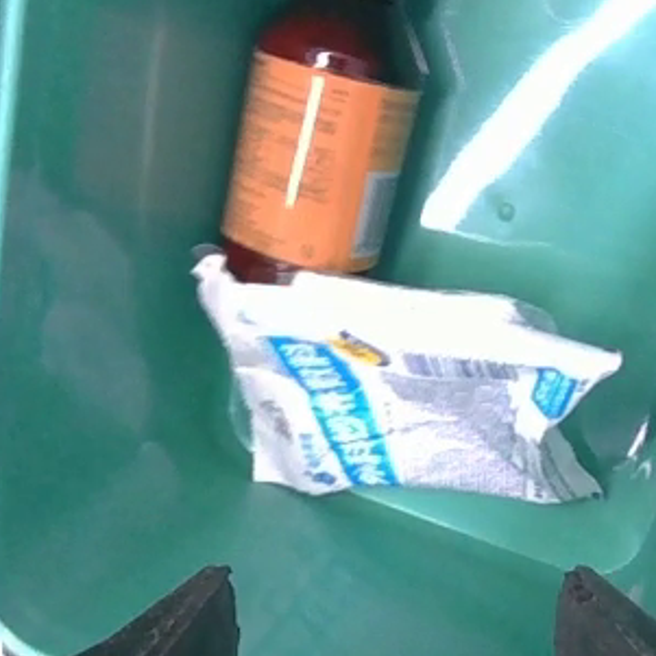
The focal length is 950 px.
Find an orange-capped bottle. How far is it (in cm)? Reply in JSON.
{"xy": [336, 70], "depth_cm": 22.8}
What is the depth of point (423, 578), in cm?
28.0
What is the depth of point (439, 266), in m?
0.282
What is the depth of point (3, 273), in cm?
18.9
